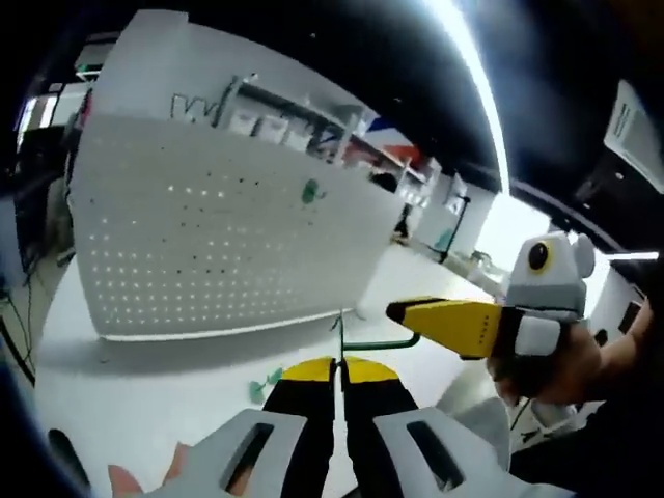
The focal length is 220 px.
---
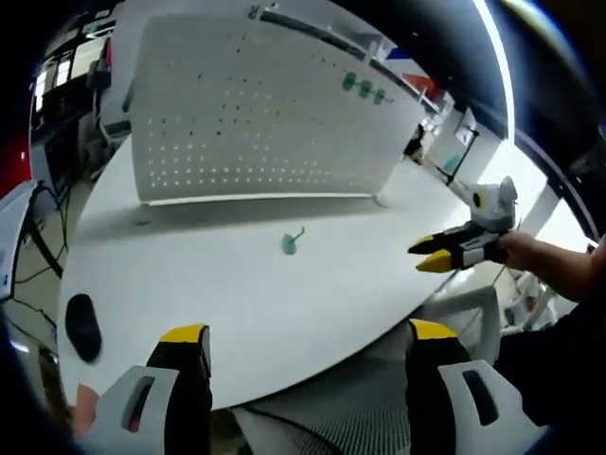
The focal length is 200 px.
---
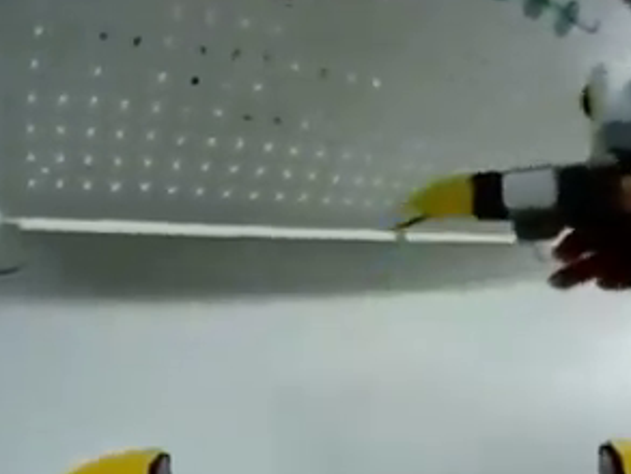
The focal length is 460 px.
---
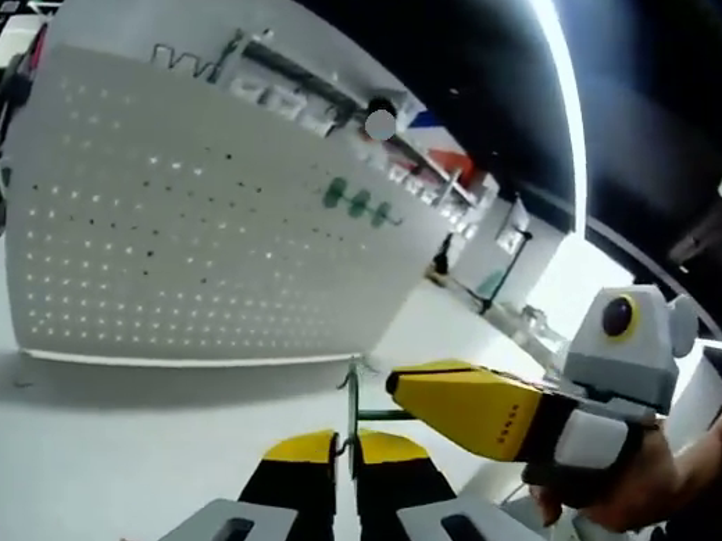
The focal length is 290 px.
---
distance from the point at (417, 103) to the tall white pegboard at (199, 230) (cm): 371.7
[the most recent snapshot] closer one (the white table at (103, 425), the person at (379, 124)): white table
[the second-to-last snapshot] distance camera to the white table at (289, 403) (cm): 32.5
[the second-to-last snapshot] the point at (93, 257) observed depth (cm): 36.8
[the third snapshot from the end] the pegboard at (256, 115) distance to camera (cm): 31.3
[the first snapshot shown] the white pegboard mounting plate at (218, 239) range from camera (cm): 31.1
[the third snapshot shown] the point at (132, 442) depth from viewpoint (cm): 26.1
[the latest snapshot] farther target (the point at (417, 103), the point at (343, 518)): point at (417, 103)
